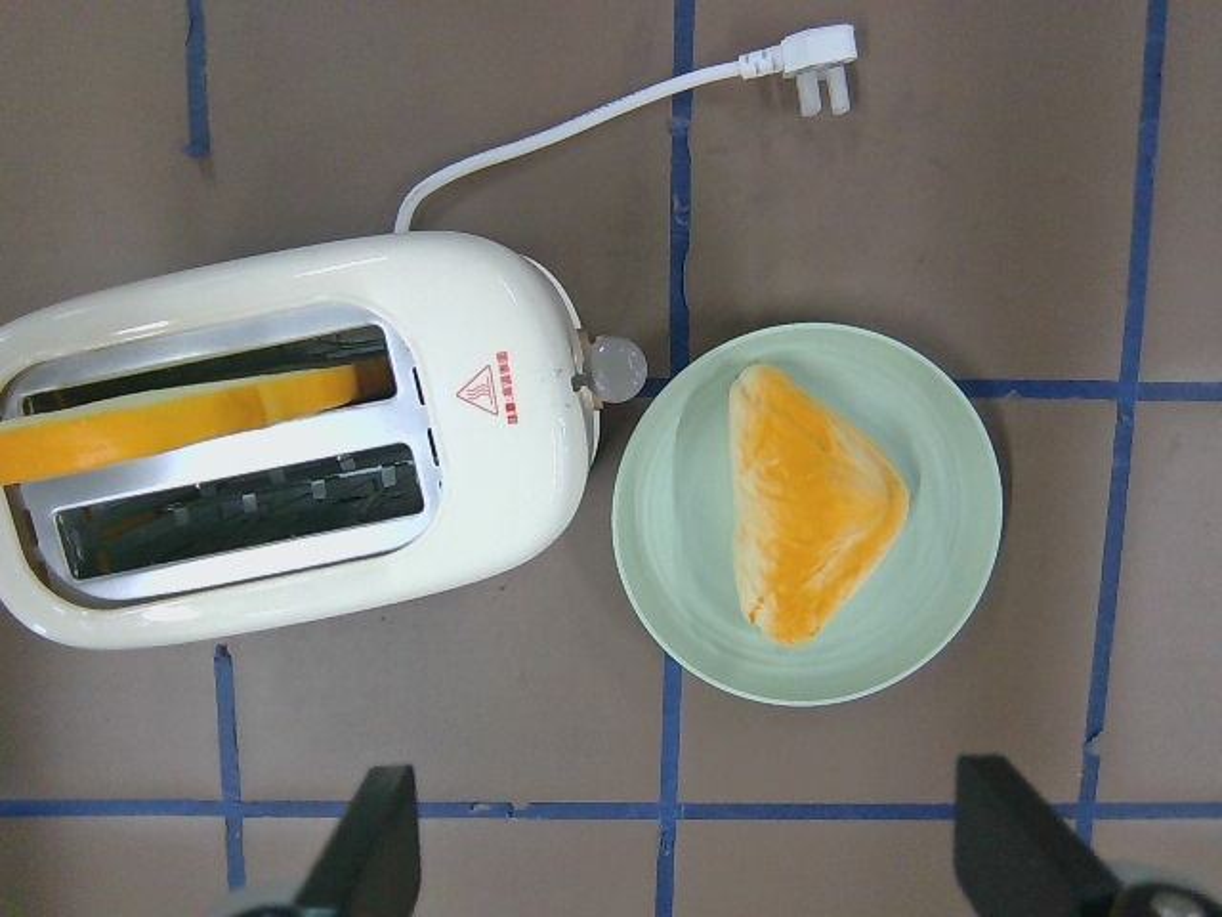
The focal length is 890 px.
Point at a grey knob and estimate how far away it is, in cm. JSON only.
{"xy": [613, 363], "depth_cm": 32.5}
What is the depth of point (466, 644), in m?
0.481
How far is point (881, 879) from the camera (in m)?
0.502
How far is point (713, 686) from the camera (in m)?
0.485
